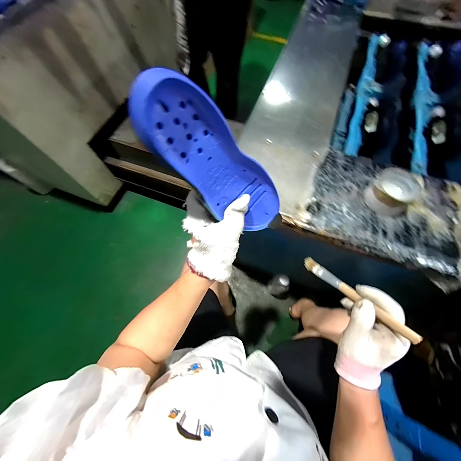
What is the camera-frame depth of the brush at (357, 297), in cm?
27.0
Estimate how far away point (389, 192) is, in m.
0.403
